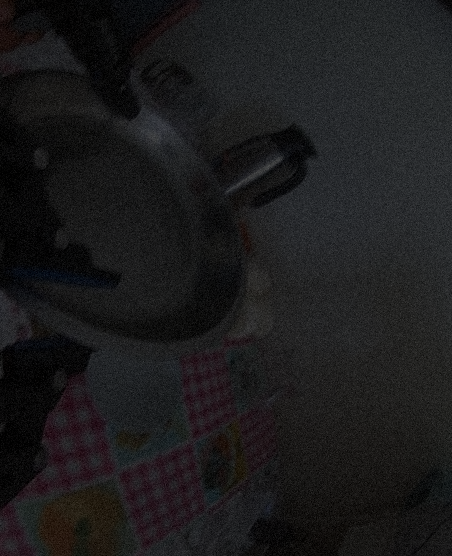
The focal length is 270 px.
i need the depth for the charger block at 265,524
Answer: approx. 29.5 cm
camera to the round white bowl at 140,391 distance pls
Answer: approx. 25.1 cm
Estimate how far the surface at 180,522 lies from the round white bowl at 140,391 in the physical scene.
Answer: approx. 20.7 cm
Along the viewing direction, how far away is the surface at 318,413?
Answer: approx. 49.8 cm
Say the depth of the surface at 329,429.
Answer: approx. 47.6 cm
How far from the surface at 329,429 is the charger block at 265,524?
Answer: approx. 24.9 cm
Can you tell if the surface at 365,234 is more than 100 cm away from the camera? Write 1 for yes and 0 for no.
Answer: 0
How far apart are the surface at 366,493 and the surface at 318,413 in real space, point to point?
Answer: approx. 24.6 cm
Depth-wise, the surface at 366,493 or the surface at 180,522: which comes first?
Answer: the surface at 180,522
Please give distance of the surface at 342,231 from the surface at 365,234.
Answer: approx. 5.2 cm
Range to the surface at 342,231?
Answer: approx. 52.7 cm
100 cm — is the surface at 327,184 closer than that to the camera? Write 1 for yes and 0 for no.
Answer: 1
